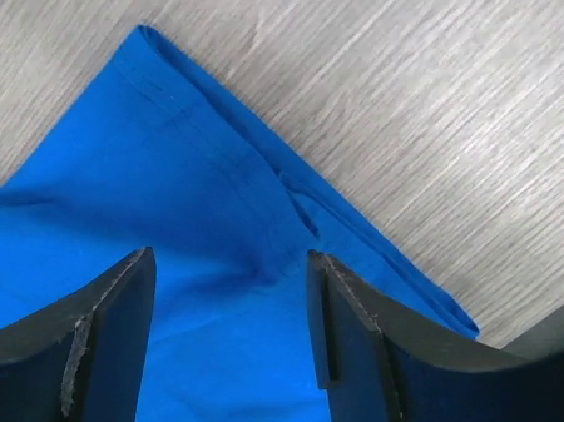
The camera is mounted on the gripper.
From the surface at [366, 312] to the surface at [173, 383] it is 18.4 cm.
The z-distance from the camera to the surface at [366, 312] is 9.8 cm.
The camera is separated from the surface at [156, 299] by 23.1 cm.
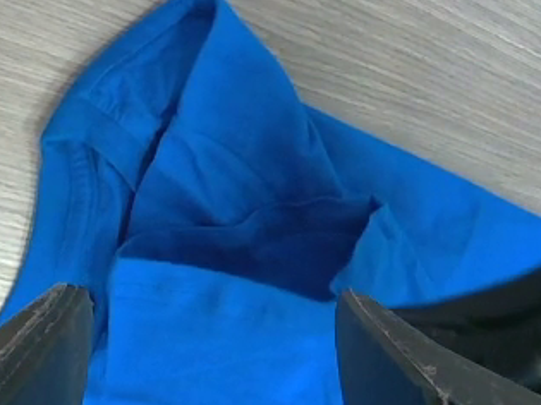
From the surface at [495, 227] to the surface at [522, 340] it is 22.1 cm.
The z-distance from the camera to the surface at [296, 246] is 33.8 cm.
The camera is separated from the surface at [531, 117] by 42.7 cm.
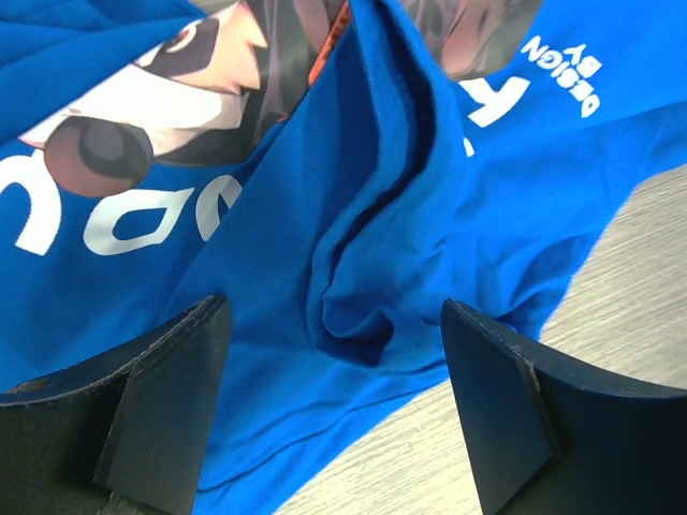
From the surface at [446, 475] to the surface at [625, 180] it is 17.4 cm.
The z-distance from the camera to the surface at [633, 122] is 19.5 cm.
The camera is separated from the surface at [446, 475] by 22.2 cm.
